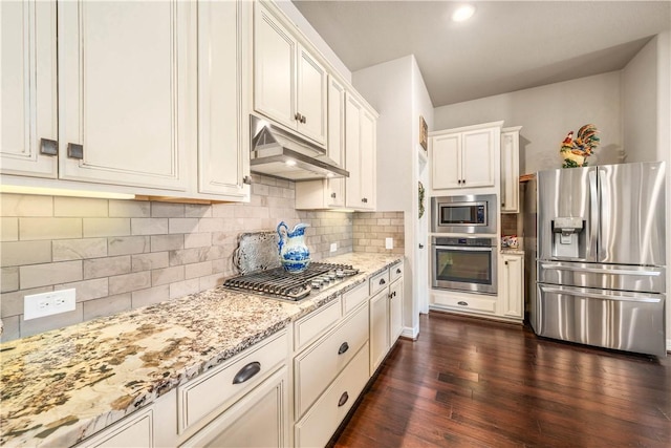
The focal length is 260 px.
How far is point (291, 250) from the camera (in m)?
1.74
